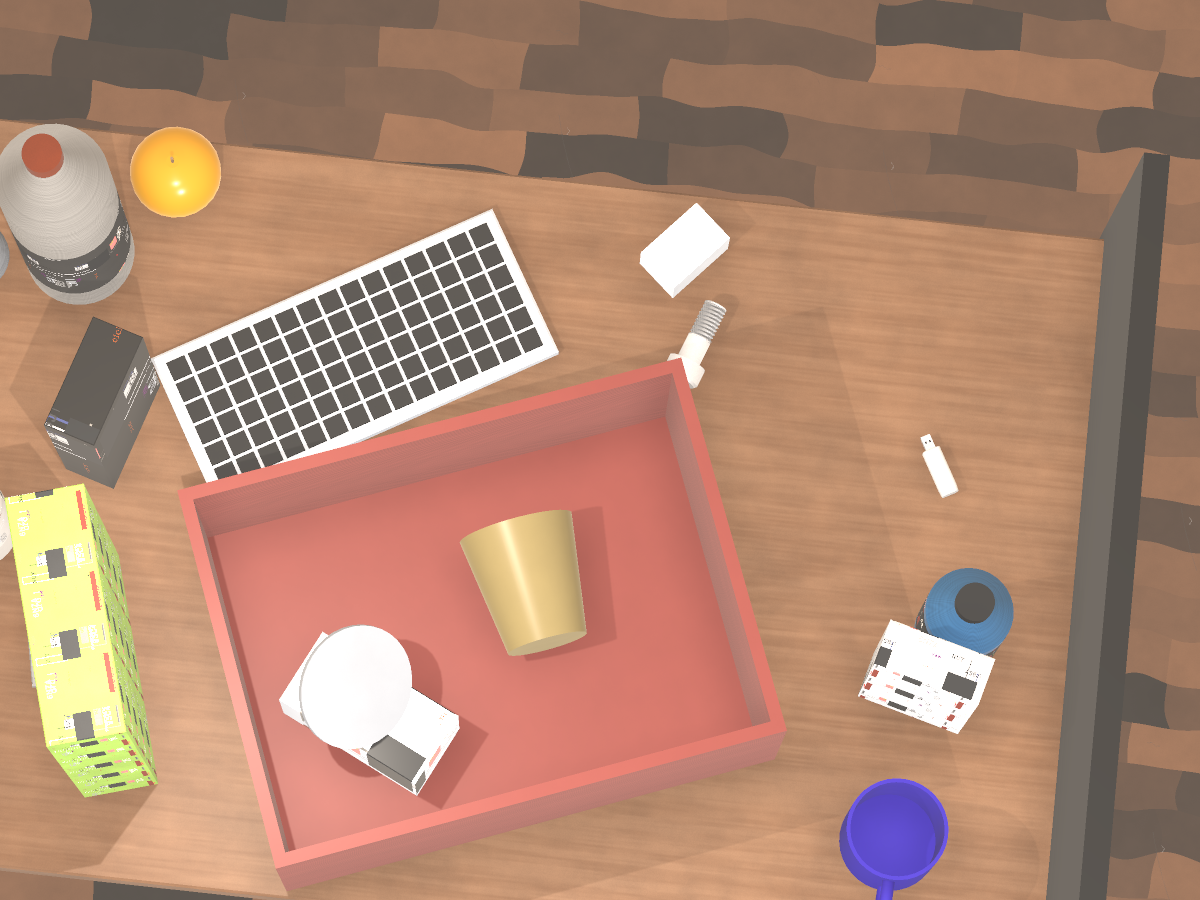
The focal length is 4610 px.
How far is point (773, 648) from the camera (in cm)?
368.4
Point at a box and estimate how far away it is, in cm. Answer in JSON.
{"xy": [103, 402], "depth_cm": 353.0}
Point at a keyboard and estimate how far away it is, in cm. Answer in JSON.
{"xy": [357, 352], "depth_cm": 371.0}
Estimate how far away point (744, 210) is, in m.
3.753
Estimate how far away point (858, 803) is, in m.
3.612
